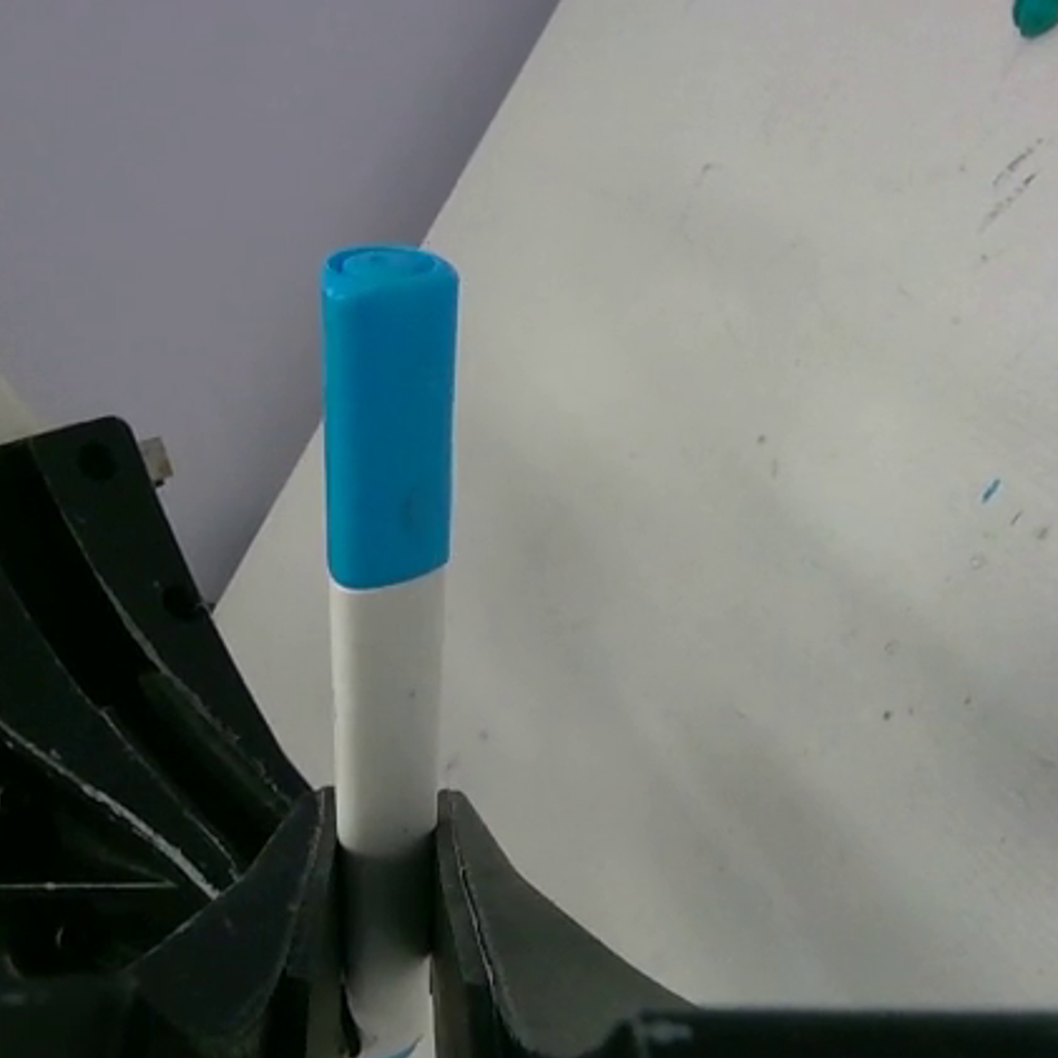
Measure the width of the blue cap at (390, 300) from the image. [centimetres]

1.1cm

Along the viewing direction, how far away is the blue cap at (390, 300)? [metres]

0.081m

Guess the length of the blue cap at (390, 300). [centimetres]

3.1cm

